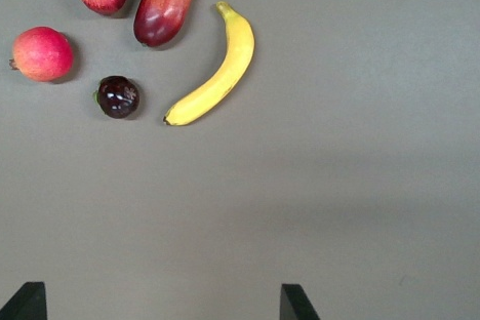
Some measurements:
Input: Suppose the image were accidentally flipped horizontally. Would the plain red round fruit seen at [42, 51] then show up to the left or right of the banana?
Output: Right
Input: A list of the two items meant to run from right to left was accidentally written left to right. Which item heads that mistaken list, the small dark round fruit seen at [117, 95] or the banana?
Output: The small dark round fruit
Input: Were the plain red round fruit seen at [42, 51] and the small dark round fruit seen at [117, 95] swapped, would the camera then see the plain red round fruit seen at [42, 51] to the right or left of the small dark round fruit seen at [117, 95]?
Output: Right
